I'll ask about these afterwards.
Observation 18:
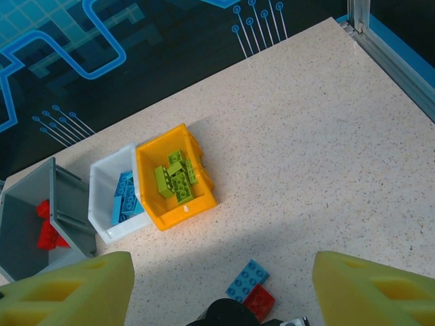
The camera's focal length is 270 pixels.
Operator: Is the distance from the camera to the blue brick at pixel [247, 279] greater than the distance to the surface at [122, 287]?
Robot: yes
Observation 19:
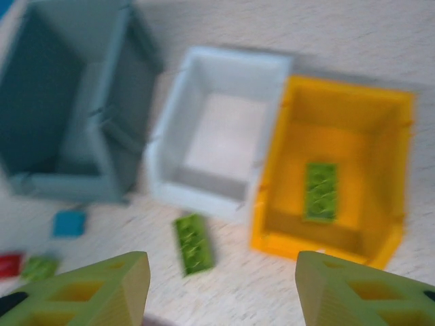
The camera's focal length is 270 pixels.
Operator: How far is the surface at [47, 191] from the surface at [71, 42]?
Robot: About 0.23 m.
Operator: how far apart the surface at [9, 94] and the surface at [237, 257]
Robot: About 0.33 m.
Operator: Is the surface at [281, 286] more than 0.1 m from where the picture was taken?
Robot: yes
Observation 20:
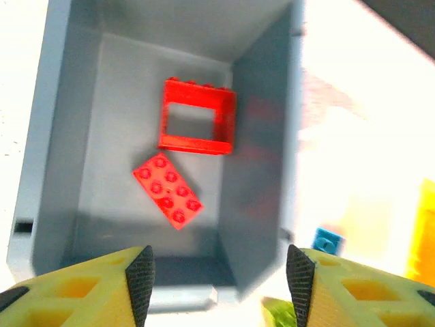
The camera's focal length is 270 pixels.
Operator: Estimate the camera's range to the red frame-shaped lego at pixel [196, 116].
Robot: Approximately 0.27 m.
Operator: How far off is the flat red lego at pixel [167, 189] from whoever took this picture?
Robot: Depth: 0.23 m.
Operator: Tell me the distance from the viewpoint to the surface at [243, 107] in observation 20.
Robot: Close to 0.24 m.
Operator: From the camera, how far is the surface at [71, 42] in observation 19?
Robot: Approximately 0.39 m.
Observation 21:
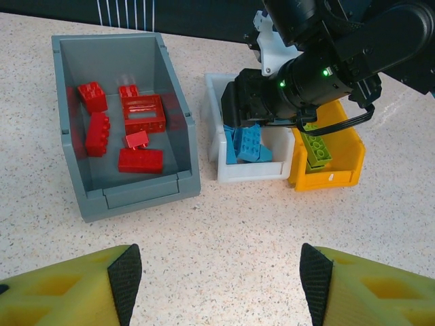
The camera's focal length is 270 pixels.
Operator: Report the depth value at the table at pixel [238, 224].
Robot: I'd estimate 0.40 m.
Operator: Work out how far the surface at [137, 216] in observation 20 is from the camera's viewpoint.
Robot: 0.24 m or so.
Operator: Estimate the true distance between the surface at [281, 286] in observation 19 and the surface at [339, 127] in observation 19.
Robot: About 0.20 m.
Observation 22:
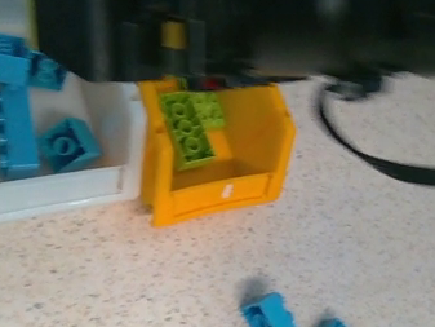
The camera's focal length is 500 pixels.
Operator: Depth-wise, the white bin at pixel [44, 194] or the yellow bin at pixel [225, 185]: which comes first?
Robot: Looks like the white bin.
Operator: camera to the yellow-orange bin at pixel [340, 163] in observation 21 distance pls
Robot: Its depth is about 0.47 m.
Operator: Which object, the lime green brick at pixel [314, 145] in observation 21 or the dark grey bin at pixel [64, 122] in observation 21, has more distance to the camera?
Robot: That's the lime green brick.
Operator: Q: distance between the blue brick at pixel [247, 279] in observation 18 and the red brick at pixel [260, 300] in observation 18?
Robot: That's roughly 0.03 m.
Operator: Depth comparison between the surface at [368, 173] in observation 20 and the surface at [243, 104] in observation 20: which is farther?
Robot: I'd go with the surface at [368, 173] in observation 20.
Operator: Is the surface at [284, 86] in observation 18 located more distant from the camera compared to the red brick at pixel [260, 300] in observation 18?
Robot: yes
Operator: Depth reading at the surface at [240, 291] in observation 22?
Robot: The surface at [240, 291] in observation 22 sits about 0.41 m away.
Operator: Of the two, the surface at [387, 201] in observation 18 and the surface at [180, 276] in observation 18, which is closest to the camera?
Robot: That's the surface at [387, 201] in observation 18.
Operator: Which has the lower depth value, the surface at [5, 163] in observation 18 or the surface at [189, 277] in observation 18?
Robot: I'd say the surface at [189, 277] in observation 18.
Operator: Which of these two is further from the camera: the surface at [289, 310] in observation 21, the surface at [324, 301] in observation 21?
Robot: The surface at [289, 310] in observation 21 is the more distant one.
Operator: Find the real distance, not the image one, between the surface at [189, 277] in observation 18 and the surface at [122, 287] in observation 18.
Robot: I get 0.40 m.
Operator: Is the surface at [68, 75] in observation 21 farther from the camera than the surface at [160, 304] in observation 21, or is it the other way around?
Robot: I think the surface at [68, 75] in observation 21.
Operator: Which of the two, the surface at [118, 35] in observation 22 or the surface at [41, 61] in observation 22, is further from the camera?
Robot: Looks like the surface at [41, 61] in observation 22.
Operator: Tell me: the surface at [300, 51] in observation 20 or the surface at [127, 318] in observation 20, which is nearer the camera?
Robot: Looks like the surface at [127, 318] in observation 20.
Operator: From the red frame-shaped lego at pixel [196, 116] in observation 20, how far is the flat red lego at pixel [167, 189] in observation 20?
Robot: About 0.08 m, straight-line.
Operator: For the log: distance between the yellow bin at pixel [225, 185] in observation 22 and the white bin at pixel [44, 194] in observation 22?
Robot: About 0.14 m, straight-line.
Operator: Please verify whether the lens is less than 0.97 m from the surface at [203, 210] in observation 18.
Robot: yes
